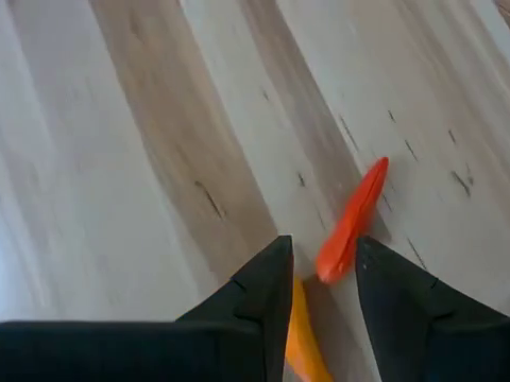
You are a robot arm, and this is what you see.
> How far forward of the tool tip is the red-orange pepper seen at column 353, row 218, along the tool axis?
3.3 cm.
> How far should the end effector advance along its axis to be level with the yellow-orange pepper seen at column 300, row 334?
Approx. 1.3 cm.
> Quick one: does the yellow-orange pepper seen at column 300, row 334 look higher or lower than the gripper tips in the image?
The yellow-orange pepper seen at column 300, row 334 is lower in the image.
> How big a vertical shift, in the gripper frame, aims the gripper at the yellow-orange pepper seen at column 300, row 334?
That's 4.4 cm down, gripper frame.
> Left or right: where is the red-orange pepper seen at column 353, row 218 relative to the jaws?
Should be right.
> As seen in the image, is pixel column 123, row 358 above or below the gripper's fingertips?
In the image, pixel column 123, row 358 is below the gripper's fingertips.
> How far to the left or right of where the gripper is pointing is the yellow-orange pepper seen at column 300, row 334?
Roughly 0.9 cm left for the yellow-orange pepper seen at column 300, row 334.
